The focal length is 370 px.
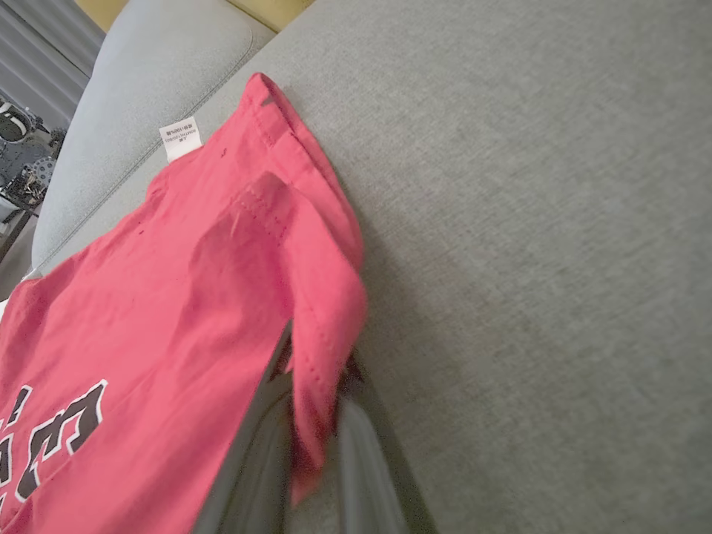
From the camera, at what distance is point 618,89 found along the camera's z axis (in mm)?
130

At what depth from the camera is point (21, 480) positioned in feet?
0.532

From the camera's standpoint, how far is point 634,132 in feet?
0.395

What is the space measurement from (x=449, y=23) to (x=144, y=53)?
81.1 centimetres

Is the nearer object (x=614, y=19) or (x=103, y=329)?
(x=614, y=19)

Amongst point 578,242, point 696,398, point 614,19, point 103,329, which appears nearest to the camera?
point 696,398

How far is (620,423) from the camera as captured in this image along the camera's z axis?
0.091 m

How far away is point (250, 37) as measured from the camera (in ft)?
1.764

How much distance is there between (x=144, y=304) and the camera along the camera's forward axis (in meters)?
0.185

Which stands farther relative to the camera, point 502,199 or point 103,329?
point 103,329

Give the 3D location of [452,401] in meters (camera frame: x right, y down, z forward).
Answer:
(0.028, 0.039, 0.106)

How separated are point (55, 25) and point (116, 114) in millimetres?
3190

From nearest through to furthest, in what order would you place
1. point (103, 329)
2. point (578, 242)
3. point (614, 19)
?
point (578, 242), point (614, 19), point (103, 329)

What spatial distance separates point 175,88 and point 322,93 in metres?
0.432

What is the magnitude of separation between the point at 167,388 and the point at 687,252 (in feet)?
0.556

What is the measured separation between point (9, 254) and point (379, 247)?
3.048 m

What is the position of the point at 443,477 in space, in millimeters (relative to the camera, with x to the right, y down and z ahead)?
(24, 58, 99)

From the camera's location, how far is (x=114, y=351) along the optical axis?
0.177 metres

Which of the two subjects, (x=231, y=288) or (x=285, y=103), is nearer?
(x=231, y=288)

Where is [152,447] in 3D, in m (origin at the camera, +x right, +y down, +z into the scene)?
(-0.073, 0.065, 0.120)

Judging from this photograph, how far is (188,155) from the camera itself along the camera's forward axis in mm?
245

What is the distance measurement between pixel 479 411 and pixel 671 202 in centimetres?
7.6

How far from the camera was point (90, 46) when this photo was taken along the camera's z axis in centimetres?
278.1
